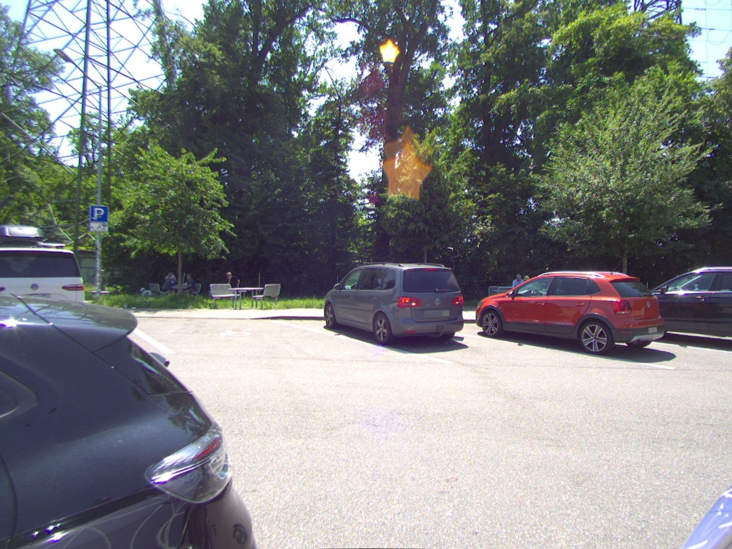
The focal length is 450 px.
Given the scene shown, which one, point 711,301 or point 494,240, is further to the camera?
point 494,240

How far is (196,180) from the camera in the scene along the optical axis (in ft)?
62.7

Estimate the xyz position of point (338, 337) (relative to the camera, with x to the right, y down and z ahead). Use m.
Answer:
(-0.60, 1.32, 9.86)

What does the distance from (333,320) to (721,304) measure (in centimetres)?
828

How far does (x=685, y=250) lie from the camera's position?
20374mm

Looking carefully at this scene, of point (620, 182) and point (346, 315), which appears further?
point (620, 182)

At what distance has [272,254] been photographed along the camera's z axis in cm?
2680

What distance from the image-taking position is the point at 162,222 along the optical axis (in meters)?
17.0

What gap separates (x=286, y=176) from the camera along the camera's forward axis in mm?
30777

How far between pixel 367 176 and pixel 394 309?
2347 cm

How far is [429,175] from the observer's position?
60.0ft

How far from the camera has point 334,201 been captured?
29.0 m

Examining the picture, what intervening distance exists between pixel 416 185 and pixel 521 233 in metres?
8.80

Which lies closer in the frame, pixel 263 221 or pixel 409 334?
pixel 409 334

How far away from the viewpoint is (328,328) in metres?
11.3

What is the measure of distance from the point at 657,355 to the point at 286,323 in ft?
27.8

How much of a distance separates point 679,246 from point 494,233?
865cm

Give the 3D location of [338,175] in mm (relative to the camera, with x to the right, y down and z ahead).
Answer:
(-1694, -5777, 27539)

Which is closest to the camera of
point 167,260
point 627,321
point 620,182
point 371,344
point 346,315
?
point 627,321

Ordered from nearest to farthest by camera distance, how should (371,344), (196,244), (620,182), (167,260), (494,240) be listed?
(371,344)
(620,182)
(196,244)
(494,240)
(167,260)

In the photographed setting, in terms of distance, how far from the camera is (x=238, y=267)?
28898 millimetres

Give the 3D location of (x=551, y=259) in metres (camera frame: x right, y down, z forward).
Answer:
(9.50, -0.76, 23.14)

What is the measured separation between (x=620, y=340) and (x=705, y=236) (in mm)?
16698
